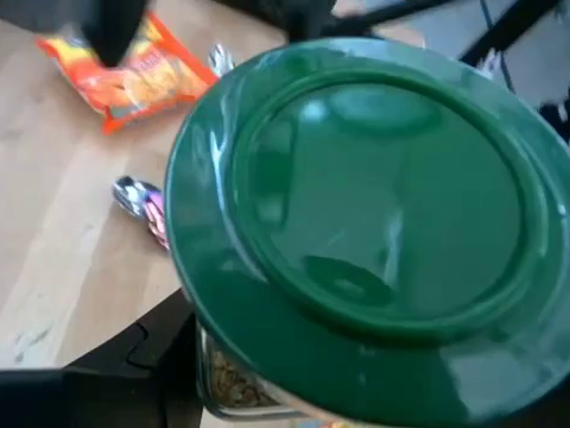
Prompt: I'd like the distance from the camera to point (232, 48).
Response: About 50.5 cm from the camera.

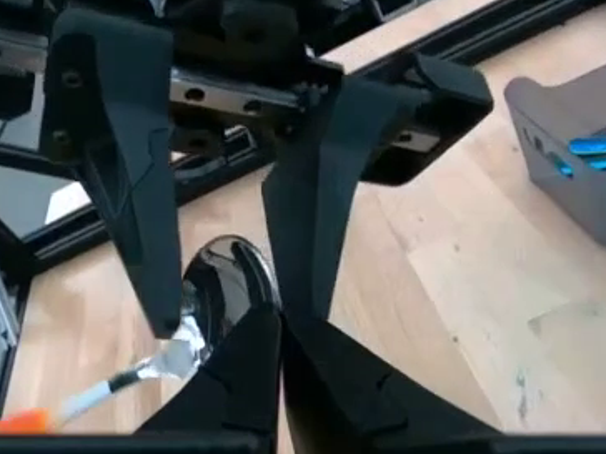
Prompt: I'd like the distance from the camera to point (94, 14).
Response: About 12.8 cm from the camera.

